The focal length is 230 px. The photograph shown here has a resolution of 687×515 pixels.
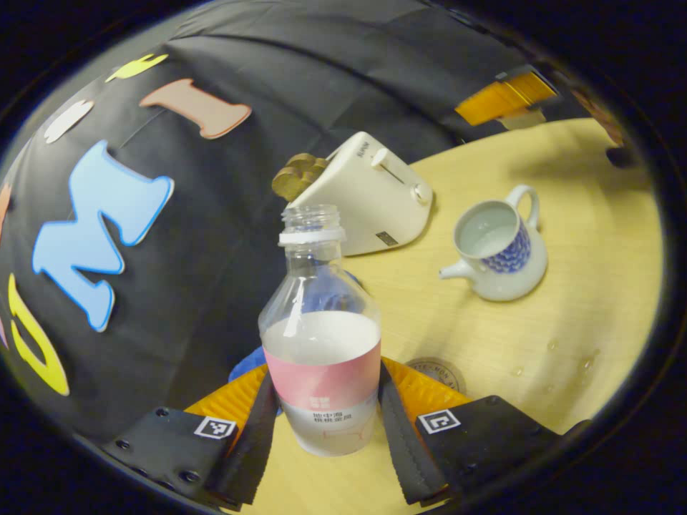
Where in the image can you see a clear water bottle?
(322, 336)

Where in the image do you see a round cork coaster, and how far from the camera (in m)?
[437,370], 0.179 m

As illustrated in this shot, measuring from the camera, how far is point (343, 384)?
0.09 meters

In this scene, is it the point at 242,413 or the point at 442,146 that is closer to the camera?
the point at 242,413

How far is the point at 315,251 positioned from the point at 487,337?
17.8 cm

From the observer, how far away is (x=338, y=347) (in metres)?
0.09

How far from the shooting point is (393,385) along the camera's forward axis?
0.312ft

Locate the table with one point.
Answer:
[576, 214]

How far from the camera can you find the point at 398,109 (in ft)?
1.49

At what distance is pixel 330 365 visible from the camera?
0.08 metres

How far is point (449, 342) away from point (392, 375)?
0.12 m

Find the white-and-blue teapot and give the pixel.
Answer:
(499,250)

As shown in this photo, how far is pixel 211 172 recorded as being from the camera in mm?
346

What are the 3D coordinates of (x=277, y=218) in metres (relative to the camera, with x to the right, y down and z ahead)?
(-0.120, -0.082, 0.400)

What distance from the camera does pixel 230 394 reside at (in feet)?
0.27

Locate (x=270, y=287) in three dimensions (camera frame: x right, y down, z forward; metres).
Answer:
(-0.133, 0.063, 0.396)

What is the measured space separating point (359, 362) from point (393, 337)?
0.591 feet

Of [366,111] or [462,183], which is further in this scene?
[366,111]

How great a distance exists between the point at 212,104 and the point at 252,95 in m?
0.10

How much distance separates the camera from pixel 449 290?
23.3cm

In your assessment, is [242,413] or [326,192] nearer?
[242,413]
